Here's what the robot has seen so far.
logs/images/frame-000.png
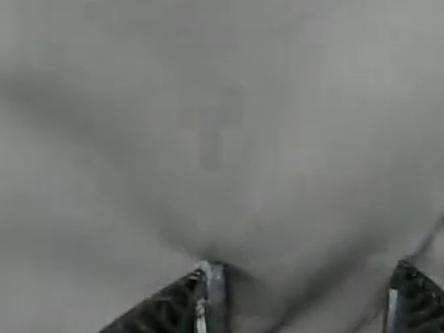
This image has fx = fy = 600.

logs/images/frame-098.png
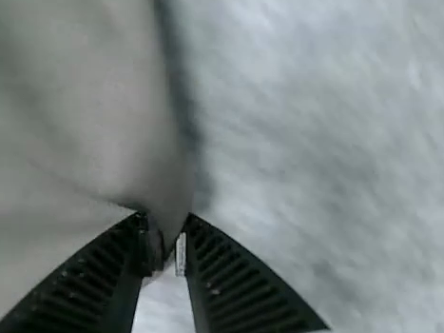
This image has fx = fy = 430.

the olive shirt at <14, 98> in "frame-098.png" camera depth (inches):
4.9
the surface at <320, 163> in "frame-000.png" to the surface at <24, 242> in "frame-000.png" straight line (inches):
2.9
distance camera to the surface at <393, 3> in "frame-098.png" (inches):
4.7
